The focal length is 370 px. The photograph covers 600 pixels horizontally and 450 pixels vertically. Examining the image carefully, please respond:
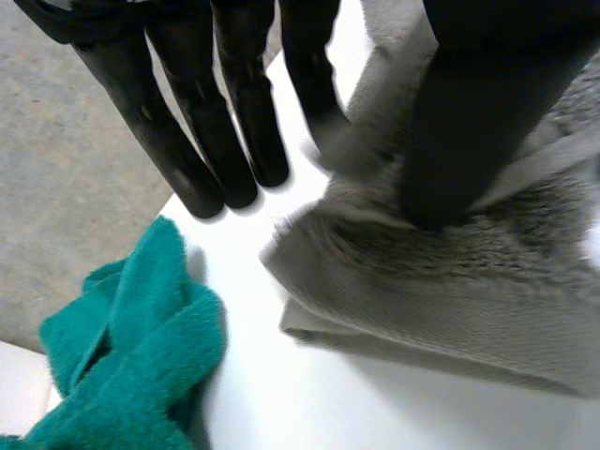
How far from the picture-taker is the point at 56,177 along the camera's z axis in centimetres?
53.8

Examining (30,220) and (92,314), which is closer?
(92,314)

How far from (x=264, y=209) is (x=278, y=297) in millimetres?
105

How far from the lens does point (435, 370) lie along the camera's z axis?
13.5 cm

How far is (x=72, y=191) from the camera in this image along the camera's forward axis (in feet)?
1.82

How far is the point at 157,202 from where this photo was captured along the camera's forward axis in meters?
0.63

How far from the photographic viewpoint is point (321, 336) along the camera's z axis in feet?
0.60

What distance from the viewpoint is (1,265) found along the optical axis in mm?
523

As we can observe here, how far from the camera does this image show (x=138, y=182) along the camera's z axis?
1.994 feet

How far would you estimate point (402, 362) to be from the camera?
14.5 centimetres

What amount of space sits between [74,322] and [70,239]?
0.31m

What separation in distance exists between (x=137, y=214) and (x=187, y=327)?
451mm

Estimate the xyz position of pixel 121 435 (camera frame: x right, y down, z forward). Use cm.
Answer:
(-8.7, 10.1, 17.7)

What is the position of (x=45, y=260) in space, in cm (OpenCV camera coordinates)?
(-38.8, 4.9, 55.4)

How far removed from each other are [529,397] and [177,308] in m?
0.22

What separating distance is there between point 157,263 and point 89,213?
36.3 centimetres

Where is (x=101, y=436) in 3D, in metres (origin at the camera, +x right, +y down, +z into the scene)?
(-0.096, 0.100, 0.175)

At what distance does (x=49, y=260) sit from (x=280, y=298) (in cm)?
50.0

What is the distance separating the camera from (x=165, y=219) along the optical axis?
0.32 metres
